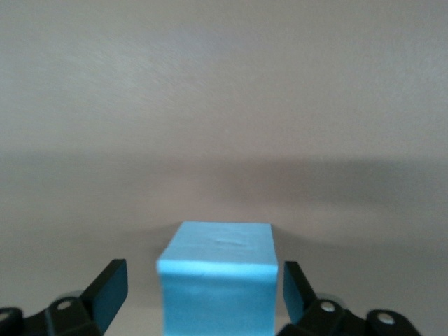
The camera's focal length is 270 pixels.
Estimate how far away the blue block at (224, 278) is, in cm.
13.7
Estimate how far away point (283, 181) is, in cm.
18.5
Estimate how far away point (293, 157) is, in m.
0.182
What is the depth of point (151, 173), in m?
0.192
